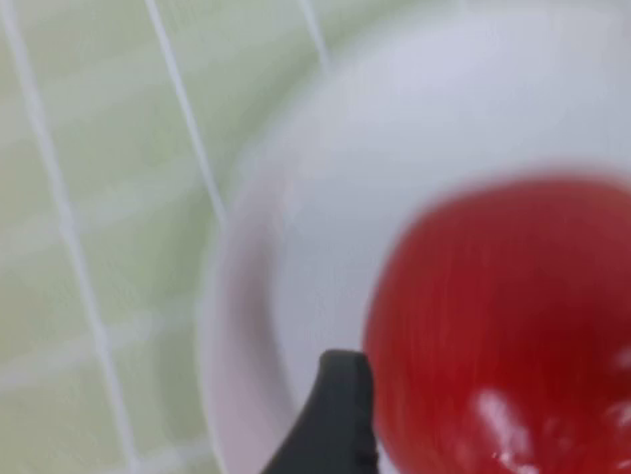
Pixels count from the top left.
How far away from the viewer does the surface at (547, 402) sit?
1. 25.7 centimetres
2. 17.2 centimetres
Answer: 2
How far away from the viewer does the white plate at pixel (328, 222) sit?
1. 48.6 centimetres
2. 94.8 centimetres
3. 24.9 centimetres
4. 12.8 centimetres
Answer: 3
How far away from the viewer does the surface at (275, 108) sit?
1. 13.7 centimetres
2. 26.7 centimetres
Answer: 2
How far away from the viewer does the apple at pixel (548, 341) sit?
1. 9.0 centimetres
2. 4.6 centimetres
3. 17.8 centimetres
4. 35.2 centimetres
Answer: 3
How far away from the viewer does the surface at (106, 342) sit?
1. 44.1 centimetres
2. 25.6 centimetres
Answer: 2
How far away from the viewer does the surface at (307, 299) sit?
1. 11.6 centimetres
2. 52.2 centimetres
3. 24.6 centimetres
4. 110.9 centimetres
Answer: 3
